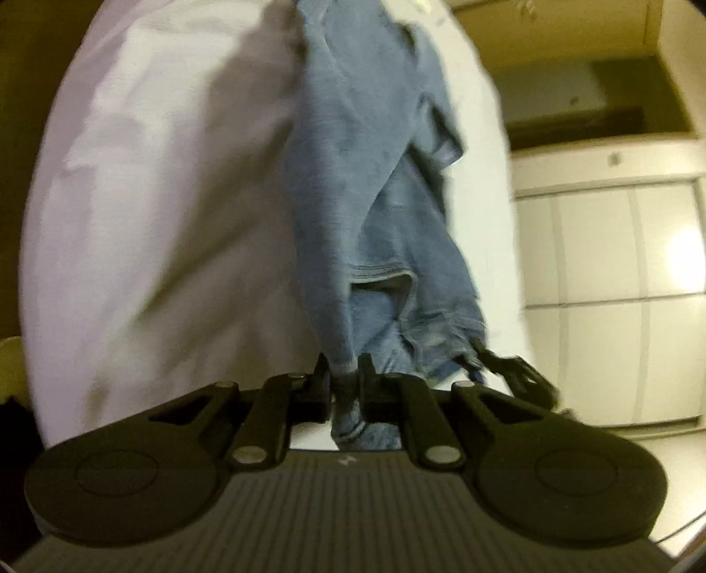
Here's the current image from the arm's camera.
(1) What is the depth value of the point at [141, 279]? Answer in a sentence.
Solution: The point at [141, 279] is at a depth of 16.0 centimeters.
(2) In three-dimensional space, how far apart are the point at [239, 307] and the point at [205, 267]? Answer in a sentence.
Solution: A straight line from the point at [239, 307] to the point at [205, 267] would be 3.4 centimeters long.
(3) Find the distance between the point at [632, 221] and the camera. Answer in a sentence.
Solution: Along the camera's viewing axis, the point at [632, 221] is 134.3 centimeters out.
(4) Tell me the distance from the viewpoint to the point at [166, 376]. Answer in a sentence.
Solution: The distance between the lens and the point at [166, 376] is 16.6 centimeters.
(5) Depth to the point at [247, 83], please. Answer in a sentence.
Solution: The point at [247, 83] appears at a camera distance of 19.8 centimeters.
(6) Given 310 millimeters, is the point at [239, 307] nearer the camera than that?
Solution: yes
